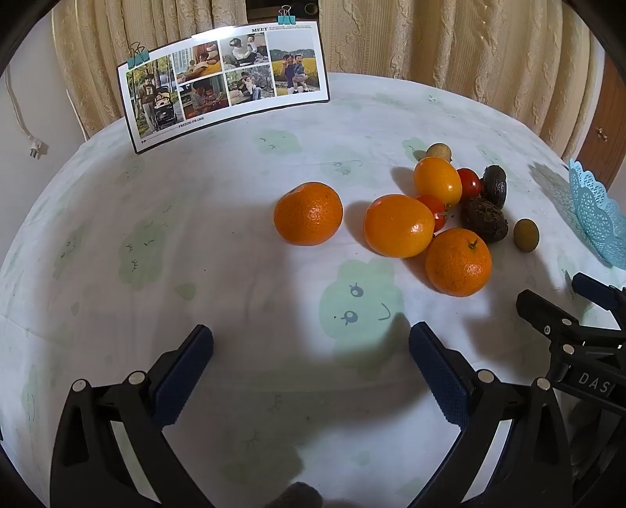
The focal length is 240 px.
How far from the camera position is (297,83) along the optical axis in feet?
0.913

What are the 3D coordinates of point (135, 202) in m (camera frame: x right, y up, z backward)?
(-0.166, 0.053, -0.180)

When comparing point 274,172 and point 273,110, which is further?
point 273,110

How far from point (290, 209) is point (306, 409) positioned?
9.9 centimetres

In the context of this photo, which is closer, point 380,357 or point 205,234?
point 380,357

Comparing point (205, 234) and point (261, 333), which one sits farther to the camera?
point (205, 234)

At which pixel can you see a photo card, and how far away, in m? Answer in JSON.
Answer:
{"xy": [227, 82], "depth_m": 0.244}

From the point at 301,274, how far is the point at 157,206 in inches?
5.60

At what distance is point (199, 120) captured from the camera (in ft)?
0.854

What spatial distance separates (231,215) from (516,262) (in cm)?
21.9

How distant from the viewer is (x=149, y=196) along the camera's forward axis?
0.601ft

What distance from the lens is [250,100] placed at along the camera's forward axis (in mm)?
271

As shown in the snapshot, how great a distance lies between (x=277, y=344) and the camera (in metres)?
0.110

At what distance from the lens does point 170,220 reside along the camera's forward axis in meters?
0.162

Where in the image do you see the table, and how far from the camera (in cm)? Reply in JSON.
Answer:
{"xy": [219, 219], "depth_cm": 16.0}

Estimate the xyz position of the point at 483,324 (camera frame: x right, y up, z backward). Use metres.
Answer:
(0.102, -0.039, -0.111)

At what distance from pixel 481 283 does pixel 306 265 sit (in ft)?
0.328

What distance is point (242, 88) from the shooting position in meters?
0.257

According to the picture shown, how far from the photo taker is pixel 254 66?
0.799ft
